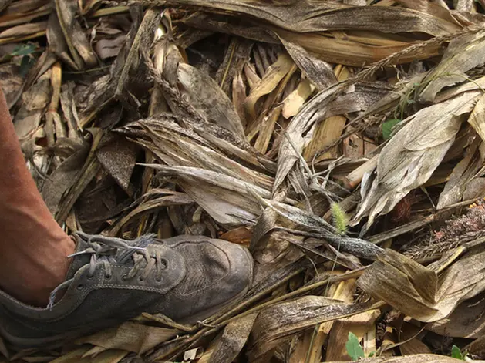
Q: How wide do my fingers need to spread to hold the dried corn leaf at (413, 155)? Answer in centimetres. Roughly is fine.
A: About 6 cm
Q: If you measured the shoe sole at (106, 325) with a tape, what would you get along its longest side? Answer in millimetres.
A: About 278 mm
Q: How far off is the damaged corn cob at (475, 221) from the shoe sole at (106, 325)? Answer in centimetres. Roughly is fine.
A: About 43 cm
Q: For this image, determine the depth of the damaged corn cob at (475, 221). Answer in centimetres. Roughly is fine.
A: About 97 cm
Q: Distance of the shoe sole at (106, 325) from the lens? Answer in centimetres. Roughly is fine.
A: About 99 cm
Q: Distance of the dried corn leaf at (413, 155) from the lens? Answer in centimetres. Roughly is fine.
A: About 100 cm
